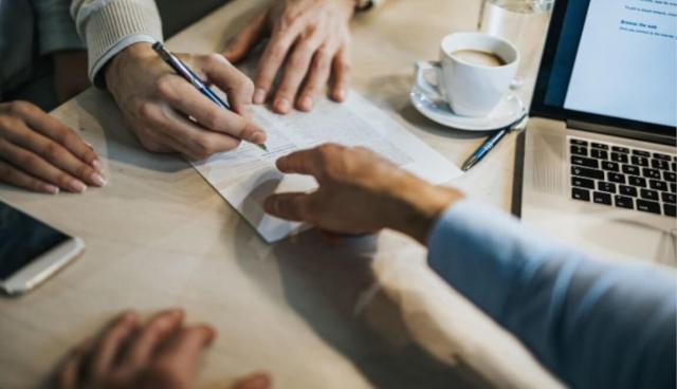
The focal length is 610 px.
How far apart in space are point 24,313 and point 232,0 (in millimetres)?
766

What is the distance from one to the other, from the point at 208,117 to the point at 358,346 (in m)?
0.33

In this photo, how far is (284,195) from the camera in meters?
0.66

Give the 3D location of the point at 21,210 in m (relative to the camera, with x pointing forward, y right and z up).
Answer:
(0.65, -0.34, -0.02)

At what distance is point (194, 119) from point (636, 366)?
1.75 ft

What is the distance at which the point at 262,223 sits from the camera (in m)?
0.68

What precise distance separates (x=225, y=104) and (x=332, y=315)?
323 mm

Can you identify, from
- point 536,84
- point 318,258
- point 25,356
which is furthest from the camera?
point 536,84

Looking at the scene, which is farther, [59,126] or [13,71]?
[13,71]

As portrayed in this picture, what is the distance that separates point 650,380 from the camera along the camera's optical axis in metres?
0.48

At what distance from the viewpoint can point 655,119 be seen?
797 millimetres

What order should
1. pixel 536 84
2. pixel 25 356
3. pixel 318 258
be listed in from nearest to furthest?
1. pixel 25 356
2. pixel 318 258
3. pixel 536 84

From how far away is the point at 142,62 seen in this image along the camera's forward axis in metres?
0.80

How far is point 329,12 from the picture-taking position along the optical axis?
1005 mm

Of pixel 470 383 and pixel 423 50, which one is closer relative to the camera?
pixel 470 383

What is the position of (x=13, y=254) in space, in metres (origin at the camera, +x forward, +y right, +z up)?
(0.59, -0.31, -0.06)

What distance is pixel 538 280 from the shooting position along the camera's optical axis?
0.53 meters

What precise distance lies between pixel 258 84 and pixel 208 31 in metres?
0.22

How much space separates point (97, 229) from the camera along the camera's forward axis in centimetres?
66

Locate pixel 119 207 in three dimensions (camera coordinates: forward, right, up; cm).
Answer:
(69, -25, -1)

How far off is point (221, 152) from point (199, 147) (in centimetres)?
4

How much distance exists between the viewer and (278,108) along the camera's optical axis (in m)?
0.85

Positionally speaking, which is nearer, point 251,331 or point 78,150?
point 251,331
